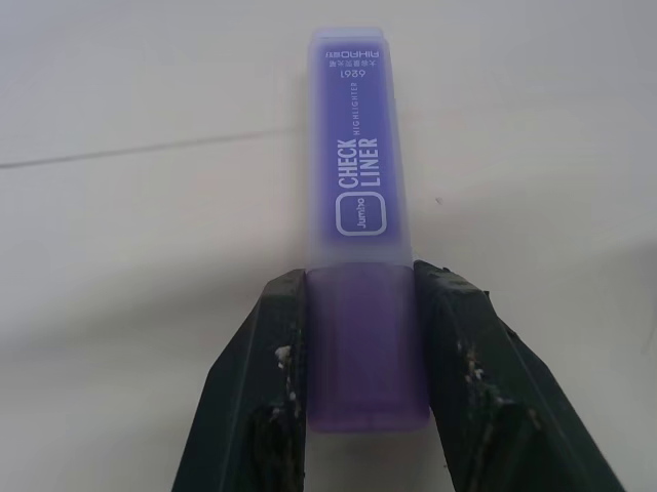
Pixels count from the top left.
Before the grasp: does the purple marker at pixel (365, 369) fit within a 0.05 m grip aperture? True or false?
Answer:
true
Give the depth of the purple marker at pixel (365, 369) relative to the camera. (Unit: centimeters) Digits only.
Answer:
8.3
